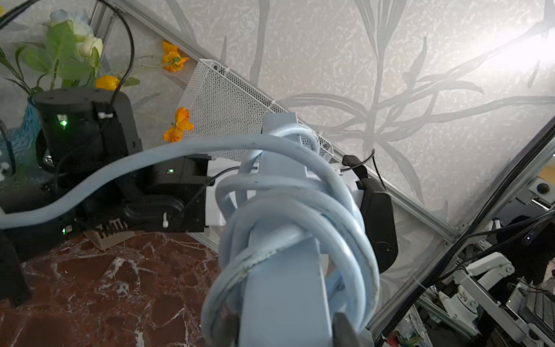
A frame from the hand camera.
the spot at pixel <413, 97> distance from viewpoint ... 68.2 centimeters
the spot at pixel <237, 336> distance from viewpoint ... 8.2 centimeters
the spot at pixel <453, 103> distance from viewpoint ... 67.5 centimeters
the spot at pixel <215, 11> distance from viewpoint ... 67.9 centimeters
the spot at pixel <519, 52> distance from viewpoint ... 62.4 centimeters
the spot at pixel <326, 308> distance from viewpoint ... 8.4 centimeters
